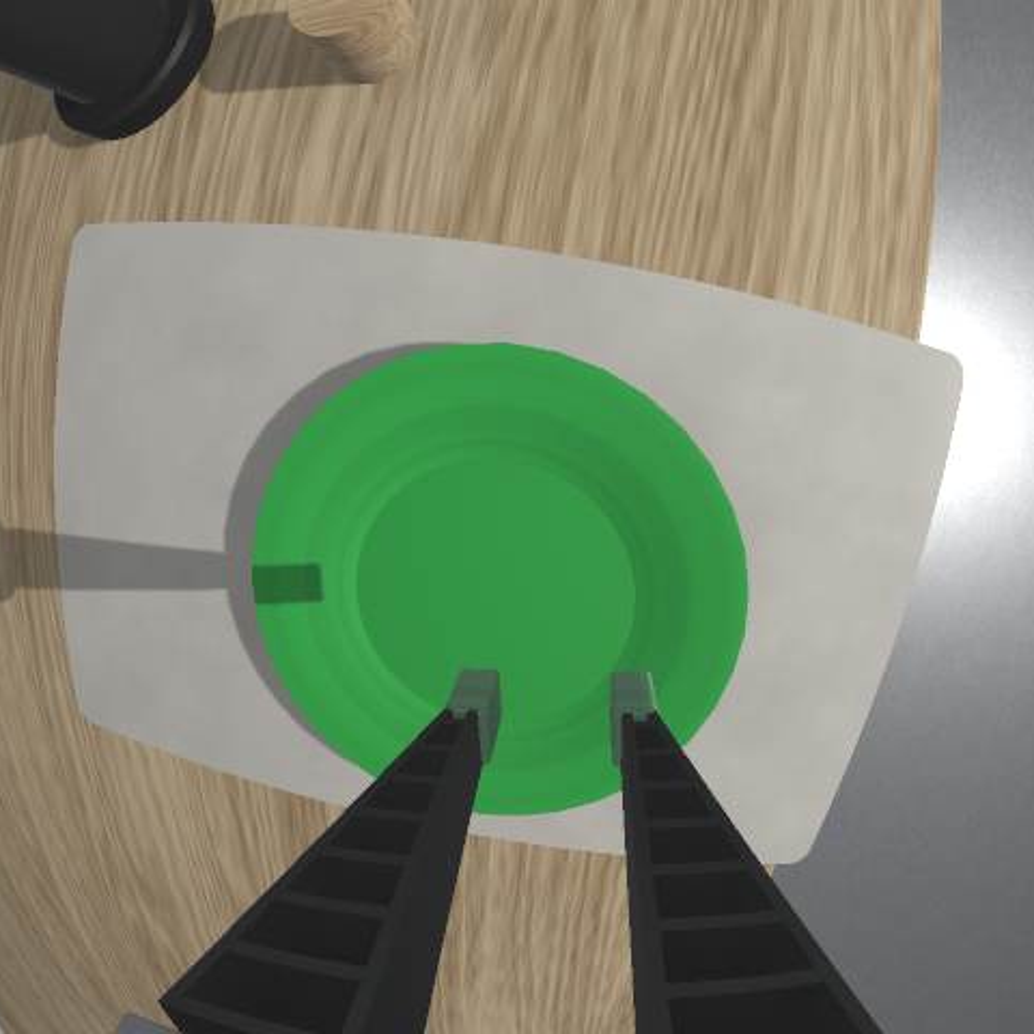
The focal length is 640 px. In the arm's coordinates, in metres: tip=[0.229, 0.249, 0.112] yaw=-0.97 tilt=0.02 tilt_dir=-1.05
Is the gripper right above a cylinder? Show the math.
Cylinder: at (358, 35)
Going straight down, the gripper lands at: (564, 582)
Gap right in the picture: about -0.072 m
Gap up in the picture: about 0.208 m
Picture right, in the arm's axes = (cos(yaw), sin(yaw)) = (cos(-0.97), sin(-0.97)) = (0.565, -0.825)
Picture up, in the arm's axes = (-sin(yaw), cos(yaw)) = (0.825, 0.565)
Move = gap right * picture right + gap up * picture up = -0.072 * (0.565, -0.825) + 0.208 * (0.825, 0.565) = (0.131, 0.177) m
Goal = tip + move = (0.229, 0.249) + (0.131, 0.177) = (0.360, 0.426) m
Length of the move = sqrt(0.131^2 + 0.177^2) = 0.220 m
Lined up (within 0.02 m)? 0.220 >= 0.02, so no
